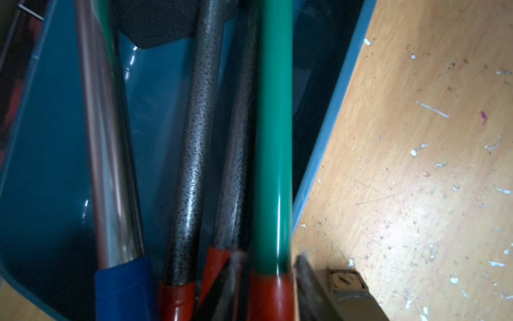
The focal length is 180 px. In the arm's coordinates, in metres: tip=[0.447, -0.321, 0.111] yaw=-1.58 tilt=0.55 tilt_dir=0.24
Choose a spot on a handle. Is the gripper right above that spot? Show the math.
Handle: at (125, 285)
Where the gripper would land: (273, 218)
Error right in the picture ≈ -0.070 m
Error up in the picture ≈ -0.011 m
Picture right, in the arm's axes = (cos(yaw), sin(yaw)) = (cos(-1.58), sin(-1.58)) = (-0.009, -1.000)
Picture up, in the arm's axes = (-sin(yaw), cos(yaw)) = (1.000, -0.009)
Move = error right · picture right + error up · picture up = -0.070 · (-0.009, -1.000) + (-0.011) · (1.000, -0.009) = (-0.010, 0.070) m
Goal = tip + move = (0.447, -0.321) + (-0.010, 0.070) = (0.437, -0.251) m
Length of the move = √((-0.010)² + 0.070²) = 0.071 m
Lined up (within 0.02 m)? 0.071 ≥ 0.02, so no
